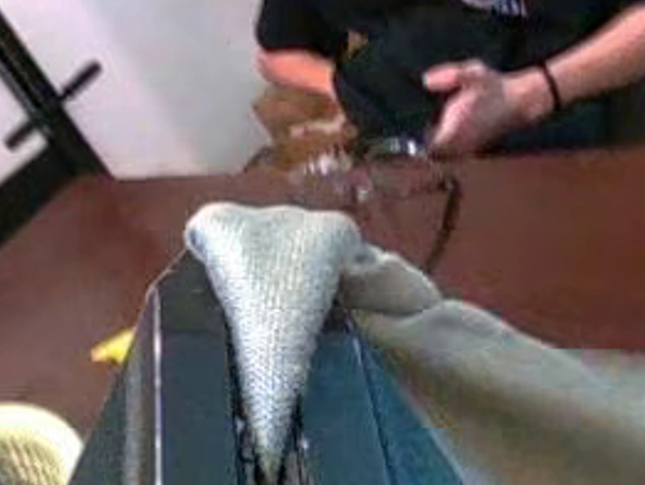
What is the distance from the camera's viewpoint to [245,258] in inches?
3.77

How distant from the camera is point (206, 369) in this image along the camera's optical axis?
0.279 feet

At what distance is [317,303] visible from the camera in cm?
9.4

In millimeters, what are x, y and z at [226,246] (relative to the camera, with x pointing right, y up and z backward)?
(-10, 0, -97)

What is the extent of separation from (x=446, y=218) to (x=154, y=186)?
1.237 feet

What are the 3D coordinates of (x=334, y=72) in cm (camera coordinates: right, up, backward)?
(1.1, 19.4, -114.9)

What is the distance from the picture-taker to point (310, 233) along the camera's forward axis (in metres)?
0.102

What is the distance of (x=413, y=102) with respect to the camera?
1093 mm

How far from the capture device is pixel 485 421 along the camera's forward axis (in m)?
0.117

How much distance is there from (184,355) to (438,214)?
22.65 inches

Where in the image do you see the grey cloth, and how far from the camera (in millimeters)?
[278, 288], 93 millimeters

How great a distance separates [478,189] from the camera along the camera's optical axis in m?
0.655

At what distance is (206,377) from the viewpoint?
84mm
